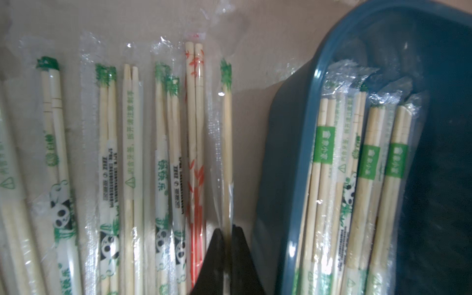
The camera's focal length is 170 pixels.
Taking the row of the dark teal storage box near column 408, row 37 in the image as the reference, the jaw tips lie below it.
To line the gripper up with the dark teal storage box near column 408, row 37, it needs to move 97 mm to the right.
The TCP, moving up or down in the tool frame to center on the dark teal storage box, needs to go 96 mm up.
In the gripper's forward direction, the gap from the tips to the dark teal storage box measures 41 mm.
